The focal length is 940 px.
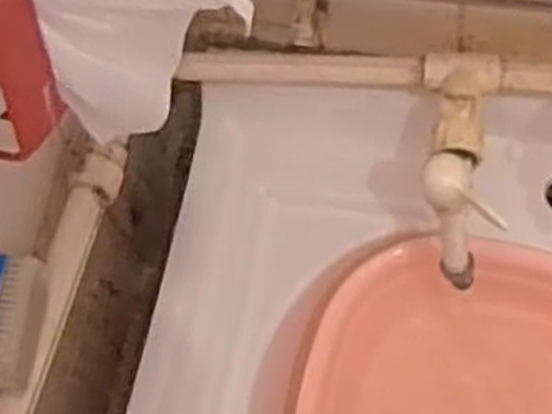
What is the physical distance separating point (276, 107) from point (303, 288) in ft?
0.519

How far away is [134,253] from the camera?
88.7 cm

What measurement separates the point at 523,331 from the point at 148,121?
0.460 metres

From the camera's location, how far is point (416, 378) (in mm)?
780

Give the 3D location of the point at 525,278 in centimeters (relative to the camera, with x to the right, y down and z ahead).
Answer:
(20.4, 5.8, 74.5)

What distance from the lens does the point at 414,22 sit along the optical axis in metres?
0.704

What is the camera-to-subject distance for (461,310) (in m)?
0.778

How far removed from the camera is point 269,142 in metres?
0.780

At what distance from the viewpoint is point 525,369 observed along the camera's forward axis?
0.763 m

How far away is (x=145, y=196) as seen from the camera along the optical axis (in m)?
0.897

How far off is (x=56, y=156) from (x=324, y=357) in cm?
24.5

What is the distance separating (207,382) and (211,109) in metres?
0.230

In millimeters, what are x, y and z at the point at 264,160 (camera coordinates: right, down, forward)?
(-8, -38, 776)

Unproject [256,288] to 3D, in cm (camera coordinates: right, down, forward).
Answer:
(-1.4, 6.4, 73.0)

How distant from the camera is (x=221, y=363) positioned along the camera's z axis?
0.707 metres

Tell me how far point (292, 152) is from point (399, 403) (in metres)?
0.230

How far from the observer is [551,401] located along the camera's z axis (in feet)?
2.467
